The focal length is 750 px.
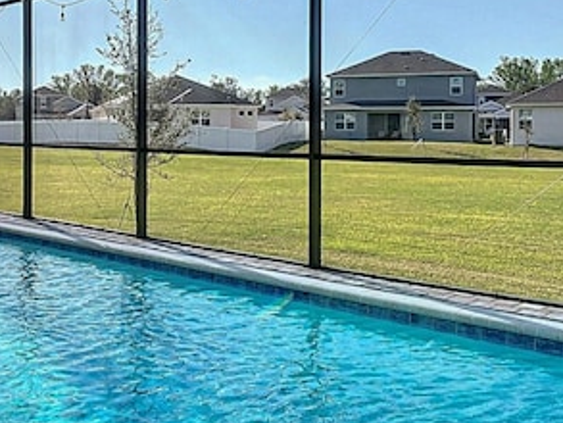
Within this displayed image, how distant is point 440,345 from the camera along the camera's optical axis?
530cm

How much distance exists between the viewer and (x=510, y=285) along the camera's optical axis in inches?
280

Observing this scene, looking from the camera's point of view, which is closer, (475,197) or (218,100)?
(475,197)

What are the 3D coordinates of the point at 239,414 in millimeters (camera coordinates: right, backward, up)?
(-238, -4125, -1047)

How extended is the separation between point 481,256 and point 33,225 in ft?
16.1

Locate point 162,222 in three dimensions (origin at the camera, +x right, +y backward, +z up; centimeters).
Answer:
(-169, -1066, -15)

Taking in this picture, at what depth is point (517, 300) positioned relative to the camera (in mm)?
5771

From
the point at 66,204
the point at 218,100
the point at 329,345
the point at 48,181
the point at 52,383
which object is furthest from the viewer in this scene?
the point at 218,100

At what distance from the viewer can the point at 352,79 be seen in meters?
19.7

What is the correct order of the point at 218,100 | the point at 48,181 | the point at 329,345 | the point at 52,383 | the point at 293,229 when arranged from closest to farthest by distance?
the point at 52,383 < the point at 329,345 < the point at 293,229 < the point at 48,181 < the point at 218,100

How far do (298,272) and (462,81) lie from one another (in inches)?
565

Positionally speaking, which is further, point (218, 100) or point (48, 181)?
point (218, 100)

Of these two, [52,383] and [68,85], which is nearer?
[52,383]

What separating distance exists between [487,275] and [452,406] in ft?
10.5

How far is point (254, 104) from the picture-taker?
25446 millimetres

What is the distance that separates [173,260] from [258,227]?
338 centimetres

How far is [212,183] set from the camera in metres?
16.0

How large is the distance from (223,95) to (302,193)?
462 inches

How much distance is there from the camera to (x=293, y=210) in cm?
1216

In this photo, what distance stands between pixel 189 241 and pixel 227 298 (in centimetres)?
220

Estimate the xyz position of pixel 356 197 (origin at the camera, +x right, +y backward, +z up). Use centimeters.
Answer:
(127, -1377, 28)

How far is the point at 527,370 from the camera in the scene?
4.95 m

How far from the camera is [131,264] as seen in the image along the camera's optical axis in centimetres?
716
